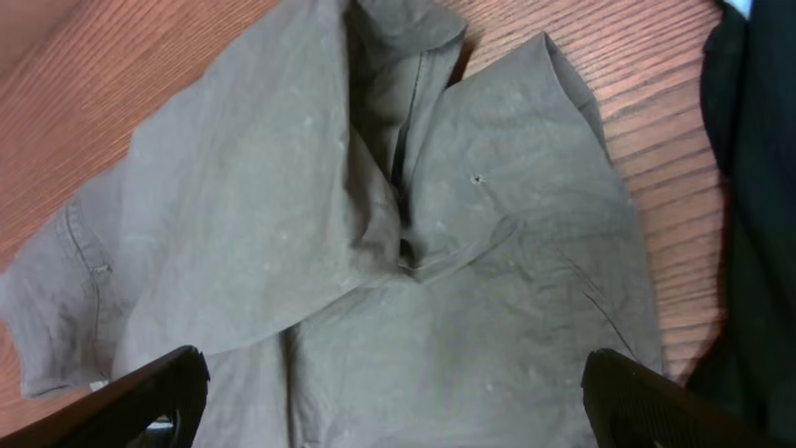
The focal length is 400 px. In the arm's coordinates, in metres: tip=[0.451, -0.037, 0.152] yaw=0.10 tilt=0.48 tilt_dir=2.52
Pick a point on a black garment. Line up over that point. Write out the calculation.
Black garment: at (753, 187)
Where the gripper would land: (491, 252)
Offset right in the image ≈ 0.113 m
Offset up in the image ≈ 0.042 m
Image right, in the arm's axes = (cos(yaw), sin(yaw)) = (cos(0.10), sin(0.10)) = (0.995, 0.100)
Image up, in the arm's axes = (-sin(yaw), cos(yaw)) = (-0.100, 0.995)
Move = offset right * image right + offset up * image up = 0.113 * (0.995, 0.100) + 0.042 * (-0.100, 0.995) = (0.108, 0.053) m
New position = tip + move = (0.451, -0.037) + (0.108, 0.053) = (0.559, 0.016) m
Length of the move = sqrt(0.108^2 + 0.053^2) = 0.120 m
Lined up to begin with (within 0.02 m)? 0.120 >= 0.02, so no
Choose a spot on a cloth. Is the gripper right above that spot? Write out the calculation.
Cloth: at (373, 249)
Where the gripper would land: (491, 252)
Offset right in the image ≈ -0.049 m
Offset up in the image ≈ 0.009 m
Image right, in the arm's axes = (cos(yaw), sin(yaw)) = (cos(0.10), sin(0.10)) = (0.995, 0.100)
Image up, in the arm's axes = (-sin(yaw), cos(yaw)) = (-0.100, 0.995)
Move = offset right * image right + offset up * image up = -0.049 * (0.995, 0.100) + 0.009 * (-0.100, 0.995) = (-0.050, 0.004) m
New position = tip + move = (0.451, -0.037) + (-0.050, 0.004) = (0.401, -0.033) m
Length of the move = sqrt((-0.050)^2 + 0.004^2) = 0.050 m
Lined up (within 0.02 m)? 0.050 >= 0.02, so no
